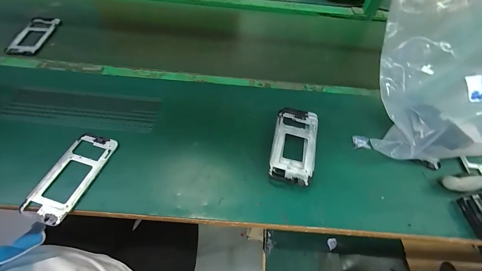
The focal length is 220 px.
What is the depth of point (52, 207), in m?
0.380
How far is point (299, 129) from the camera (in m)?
0.423
